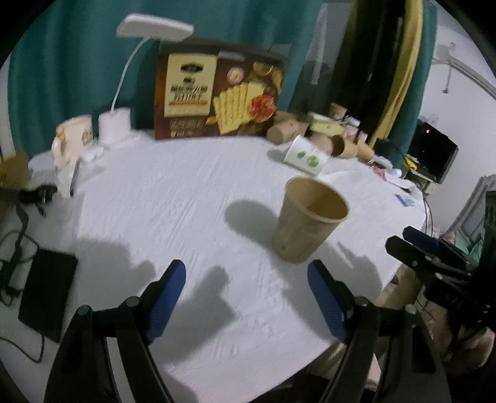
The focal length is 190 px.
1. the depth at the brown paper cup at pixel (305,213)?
16.6 cm
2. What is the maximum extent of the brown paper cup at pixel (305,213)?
9.9 cm
